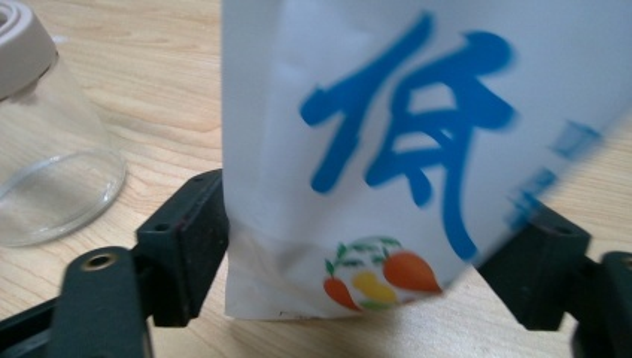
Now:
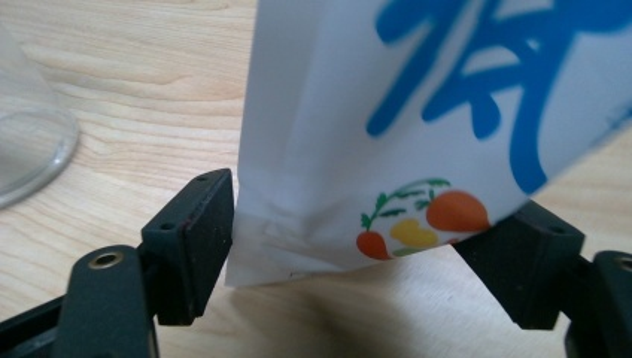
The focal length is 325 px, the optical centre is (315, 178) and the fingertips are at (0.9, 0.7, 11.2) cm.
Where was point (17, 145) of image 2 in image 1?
[74, 182]
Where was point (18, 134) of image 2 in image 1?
[76, 172]
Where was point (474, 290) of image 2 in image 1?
out of view
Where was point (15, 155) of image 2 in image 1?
[71, 192]
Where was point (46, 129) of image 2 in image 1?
[100, 168]
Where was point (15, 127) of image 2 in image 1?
[75, 165]
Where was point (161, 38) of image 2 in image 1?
[206, 87]
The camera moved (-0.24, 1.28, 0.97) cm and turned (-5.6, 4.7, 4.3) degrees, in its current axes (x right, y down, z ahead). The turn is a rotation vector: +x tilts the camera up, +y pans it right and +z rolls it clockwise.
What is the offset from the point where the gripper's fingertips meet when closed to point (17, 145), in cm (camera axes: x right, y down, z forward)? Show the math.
In image 1: (74, 182)
Lens distortion: small
With the camera's turn undone = (74, 182) rotated by (5.6, -4.7, -4.3) degrees = (30, 170)
Parallax in y = 170 − 145 = 25 px
Pixels from centre = 170 − 178 = -8 px
Depth = (focal length × move down − pixels from centre × move ahead) / parallax = (325 × 1.28 − (-8) × 0.97) / 25 = (416 − (-7.76)) / 25 = 423.76 / 25 = 17.0 cm
Right of the camera ≈ -15.8 cm
Down from the camera ≈ -1.8 cm
Offset = (right, down, depth) − fingertips = (-15.8, -1.8, 17.0) − (0.9, 0.7, 11.2) = (-16.7, -2.5, 5.8) cm
Is that point where the fingertips would close? no
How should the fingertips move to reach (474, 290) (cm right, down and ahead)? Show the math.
In image 1: out of view, so can't triangulate
Depth by eye ≈ 12.7 cm
Right of the camera = (x − centre x) × depth / focal length = (474 − 315) × 12.7 / 325 = 6.2 cm
Down from the camera = (y − centre y) × depth / focal length = (290 − 178) × 12.7 / 325 = 4.4 cm
Offset = (right, down, depth) − fingertips = (6.2, 4.4, 12.7) − (0.9, 0.7, 11.2) = (5.3, 3.7, 1.5) cm
Is that point where the fingertips would close? no
